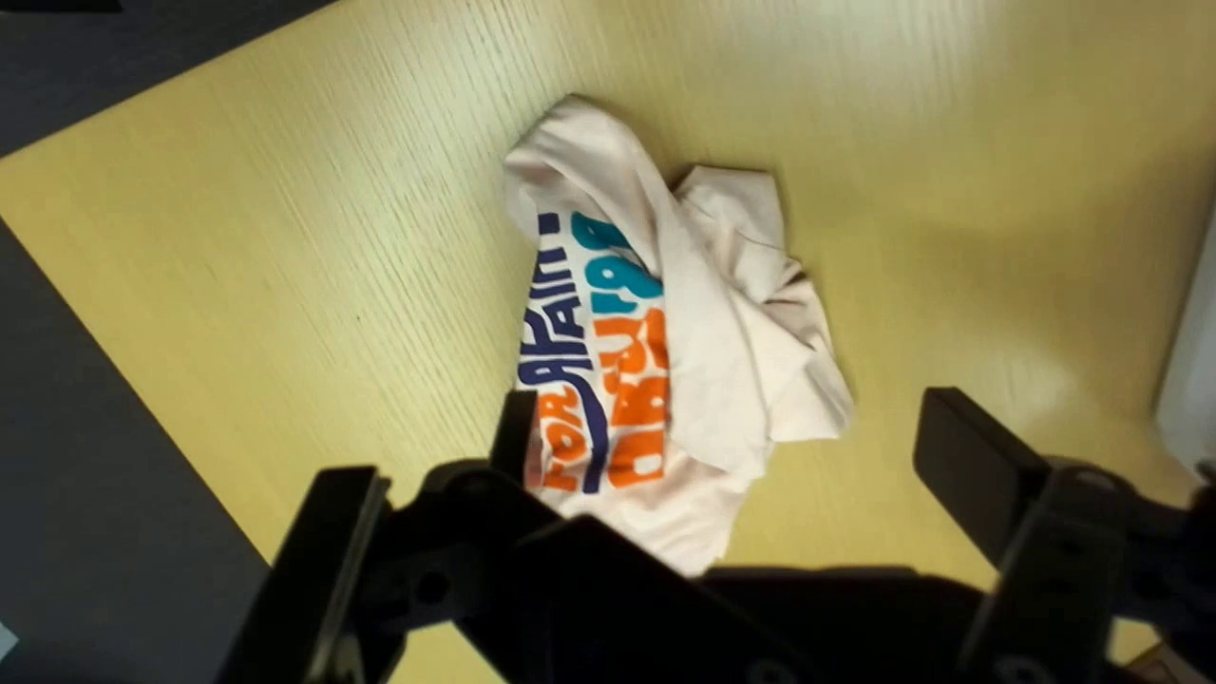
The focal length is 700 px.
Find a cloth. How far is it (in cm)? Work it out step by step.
Location: (677, 364)
Edge pixels: (522, 342), (825, 324)
Size in the image = √((825 - 522)² + (342 - 324)²) = 304 px
Physical size ≈ 18.1 cm
Distance from the camera = focal length × physical size / size in the image = 700 × 18.1 / 304 = 41.7 cm
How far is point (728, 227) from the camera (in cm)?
38.6
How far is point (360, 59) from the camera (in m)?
0.382
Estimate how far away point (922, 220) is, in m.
0.405
